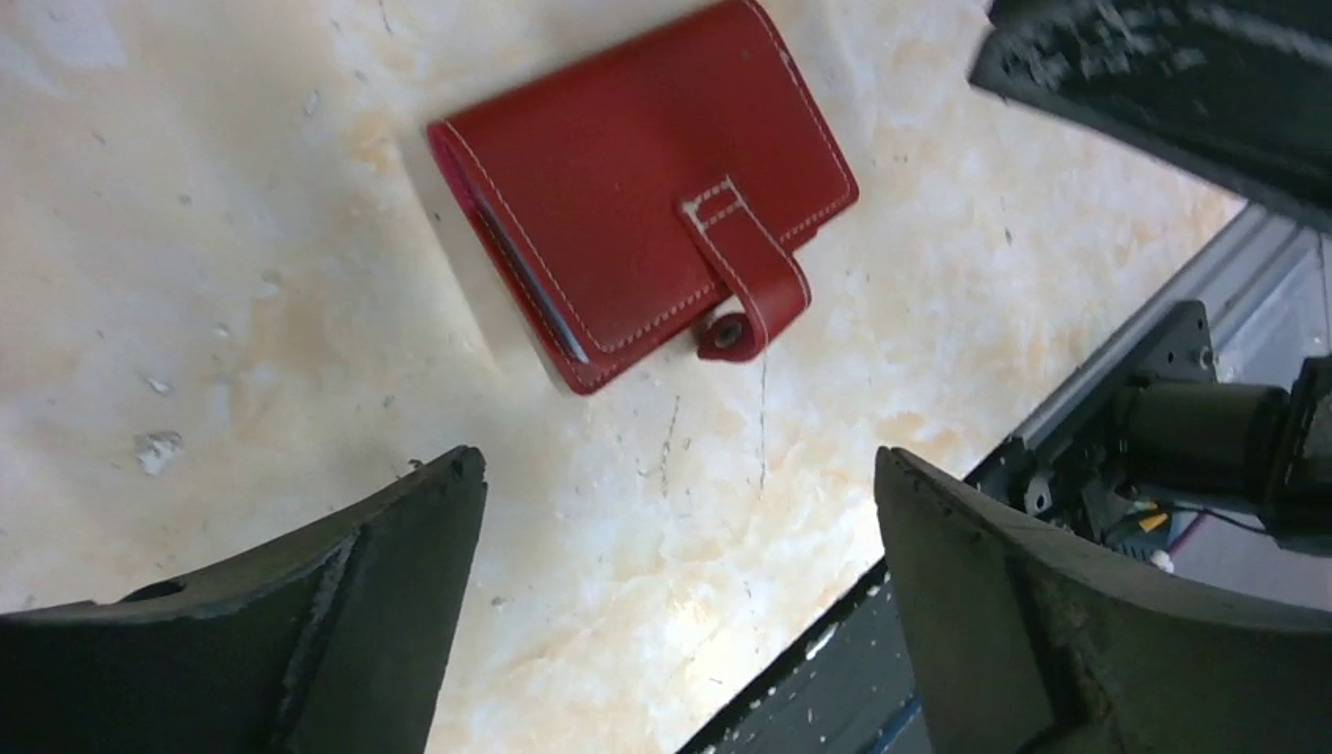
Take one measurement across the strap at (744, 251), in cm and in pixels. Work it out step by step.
Physical span ≈ 4.5 cm
Edge pixels: (737, 189), (758, 354)
Apparent span = √((758 − 737)² + (354 − 189)²) = 166 px
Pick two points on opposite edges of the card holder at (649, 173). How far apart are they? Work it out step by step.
Physical span ≈ 9.0 cm
Edge pixels: (597, 55), (725, 361)
Apparent span = √((725 − 597)² + (361 − 55)²) = 332 px
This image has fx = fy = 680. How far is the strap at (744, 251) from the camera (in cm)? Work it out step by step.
Depth = focal length × physical span ÷ apparent span = 680 × 4.5 ÷ 166 = 18.4 cm
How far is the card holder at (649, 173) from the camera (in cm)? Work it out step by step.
Depth = focal length × physical span ÷ apparent span = 680 × 9.0 ÷ 332 = 18.4 cm
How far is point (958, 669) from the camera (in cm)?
10.3
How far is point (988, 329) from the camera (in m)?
0.30
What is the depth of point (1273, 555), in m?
0.49
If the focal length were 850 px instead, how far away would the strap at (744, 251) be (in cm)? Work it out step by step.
Depth = focal length × physical span ÷ apparent span = 850 × 4.5 ÷ 166 = 23.0 cm
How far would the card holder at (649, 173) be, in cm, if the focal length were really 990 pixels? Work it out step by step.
Depth = focal length × physical span ÷ apparent span = 990 × 9.0 ÷ 332 = 26.8 cm
